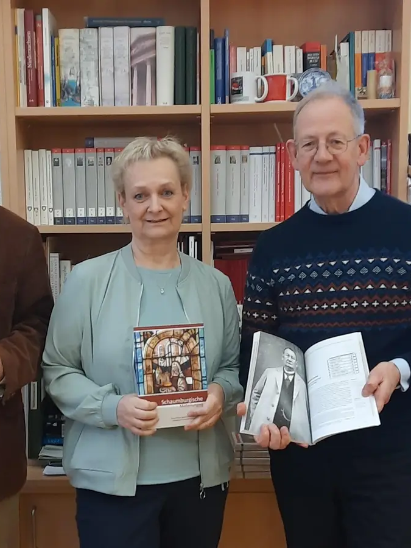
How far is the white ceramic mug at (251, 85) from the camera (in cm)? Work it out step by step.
Endpoints: (229, 87), (268, 87)
True size ≈ 14.6 cm
Size in the image = 268 − 229 = 39 px
Focal length ≈ 520 px
Distance = focal length × true size ÷ size in the image = 520 × 14.6 ÷ 39 = 194.7 cm
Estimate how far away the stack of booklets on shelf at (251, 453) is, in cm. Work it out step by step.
Endpoints: (248, 435), (248, 478)
True size ≈ 16.3 cm
Size in the image = 478 − 435 = 43 px
Distance = focal length × true size ÷ size in the image = 520 × 16.3 ÷ 43 = 197.1 cm
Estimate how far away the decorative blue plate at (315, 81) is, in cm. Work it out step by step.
Endpoints: (298, 93), (329, 73)
True size ≈ 13.7 cm
Size in the image = √((329 − 298)² + (93 − 73)²) = 37 px
Distance = focal length × true size ÷ size in the image = 520 × 13.7 ÷ 37 = 192.5 cm
